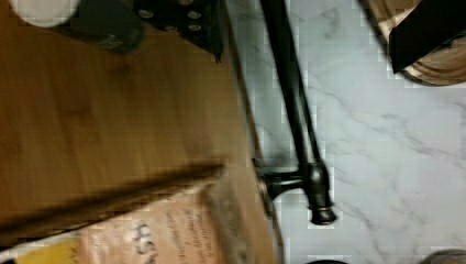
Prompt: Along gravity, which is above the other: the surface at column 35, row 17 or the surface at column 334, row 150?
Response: The surface at column 35, row 17 is higher.

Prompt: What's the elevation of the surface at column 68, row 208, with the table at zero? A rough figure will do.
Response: Its height is 13 centimeters.

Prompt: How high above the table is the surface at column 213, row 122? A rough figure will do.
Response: Its height is 13 centimeters.

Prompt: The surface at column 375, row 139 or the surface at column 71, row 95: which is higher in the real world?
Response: It's the surface at column 71, row 95.

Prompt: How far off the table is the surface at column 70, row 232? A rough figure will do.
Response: Its height is 17 centimeters.

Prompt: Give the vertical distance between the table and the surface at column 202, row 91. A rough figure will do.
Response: Its height is 13 centimeters.

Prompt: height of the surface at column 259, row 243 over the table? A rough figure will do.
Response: It's 13 centimeters up.

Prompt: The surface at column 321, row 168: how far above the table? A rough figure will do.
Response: It's 8 centimeters up.

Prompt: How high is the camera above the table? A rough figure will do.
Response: It's 38 centimeters up.

